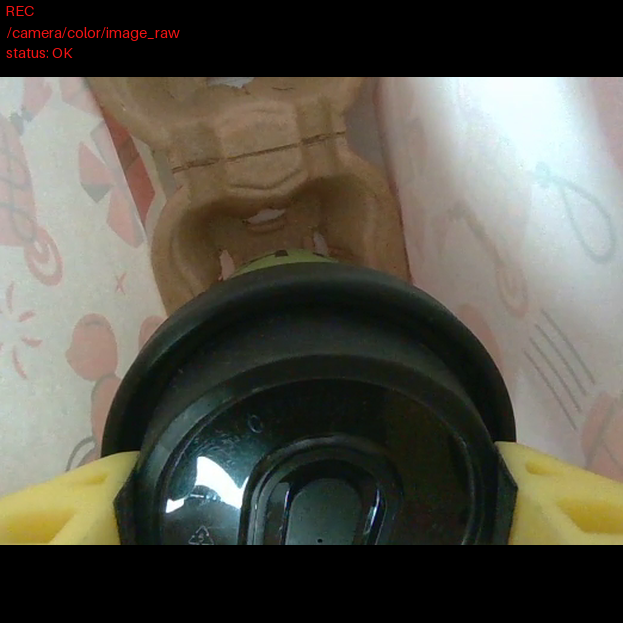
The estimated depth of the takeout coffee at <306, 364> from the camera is 7.5 cm.
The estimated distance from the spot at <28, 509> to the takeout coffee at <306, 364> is 4.8 cm.
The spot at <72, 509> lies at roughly 7.0 cm from the camera.
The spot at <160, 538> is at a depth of 8.1 cm.
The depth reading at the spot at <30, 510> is 7.1 cm.
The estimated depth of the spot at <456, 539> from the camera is 8.8 cm.
